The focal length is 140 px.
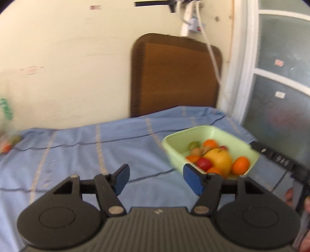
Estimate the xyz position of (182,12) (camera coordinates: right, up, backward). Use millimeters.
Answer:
(80, 413, -359)

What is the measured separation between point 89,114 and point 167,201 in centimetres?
36.0

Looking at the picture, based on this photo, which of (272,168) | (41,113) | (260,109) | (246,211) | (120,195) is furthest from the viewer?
(260,109)

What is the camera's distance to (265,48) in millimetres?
367

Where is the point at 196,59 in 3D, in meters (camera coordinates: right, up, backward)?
(0.134, 0.259, -0.449)

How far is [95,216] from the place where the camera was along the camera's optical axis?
52 mm

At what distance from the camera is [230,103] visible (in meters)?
0.590

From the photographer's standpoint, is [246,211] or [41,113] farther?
[41,113]

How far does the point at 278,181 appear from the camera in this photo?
253 mm

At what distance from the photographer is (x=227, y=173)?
23.7cm

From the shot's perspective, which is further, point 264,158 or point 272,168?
point 264,158

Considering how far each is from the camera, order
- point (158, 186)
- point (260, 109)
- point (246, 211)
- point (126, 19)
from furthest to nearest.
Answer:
point (260, 109) → point (126, 19) → point (158, 186) → point (246, 211)

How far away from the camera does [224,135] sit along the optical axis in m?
0.339

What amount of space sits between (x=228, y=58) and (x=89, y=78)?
56.5 cm

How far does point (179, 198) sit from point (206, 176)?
0.148m

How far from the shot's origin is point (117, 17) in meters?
0.308

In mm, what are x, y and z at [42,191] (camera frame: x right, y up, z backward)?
(-216, -108, -188)

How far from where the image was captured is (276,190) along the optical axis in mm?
228

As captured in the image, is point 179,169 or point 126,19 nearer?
point 179,169

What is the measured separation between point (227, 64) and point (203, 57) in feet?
0.535

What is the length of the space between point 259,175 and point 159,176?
0.243m

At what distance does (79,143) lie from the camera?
348 millimetres

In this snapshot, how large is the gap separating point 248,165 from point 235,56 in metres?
0.509
